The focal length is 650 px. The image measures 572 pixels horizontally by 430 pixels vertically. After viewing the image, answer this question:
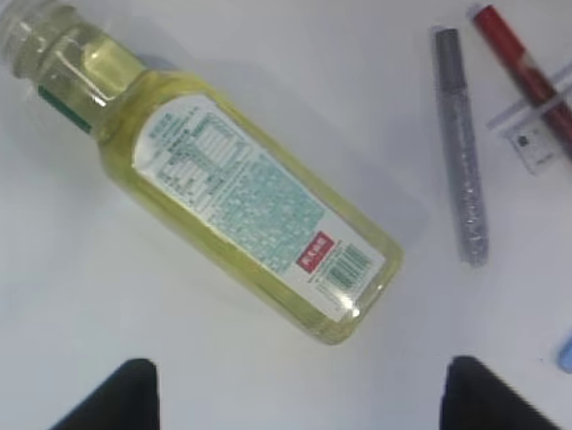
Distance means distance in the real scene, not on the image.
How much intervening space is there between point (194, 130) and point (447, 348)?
7.51 inches

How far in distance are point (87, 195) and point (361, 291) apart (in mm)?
144

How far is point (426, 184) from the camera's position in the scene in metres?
0.36

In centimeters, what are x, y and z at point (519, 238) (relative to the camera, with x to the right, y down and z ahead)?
(13.4, 1.4, 37.3)

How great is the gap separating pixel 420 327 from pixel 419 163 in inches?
3.59

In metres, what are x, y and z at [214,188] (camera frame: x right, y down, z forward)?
(-0.030, -0.011, 0.275)

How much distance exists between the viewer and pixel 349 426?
0.35 m

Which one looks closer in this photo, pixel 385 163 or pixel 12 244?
pixel 12 244

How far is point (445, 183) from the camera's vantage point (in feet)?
1.20

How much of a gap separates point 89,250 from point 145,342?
0.177 feet

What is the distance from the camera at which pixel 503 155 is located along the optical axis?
1.225 ft

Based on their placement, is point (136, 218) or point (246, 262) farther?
point (136, 218)

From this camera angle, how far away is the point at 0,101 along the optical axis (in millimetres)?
317

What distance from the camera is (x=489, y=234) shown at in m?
0.37

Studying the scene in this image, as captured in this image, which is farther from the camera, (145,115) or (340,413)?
(340,413)

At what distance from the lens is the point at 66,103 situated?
28.3 centimetres

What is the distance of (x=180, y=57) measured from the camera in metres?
0.34

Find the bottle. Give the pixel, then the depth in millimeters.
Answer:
(212, 193), 275 millimeters
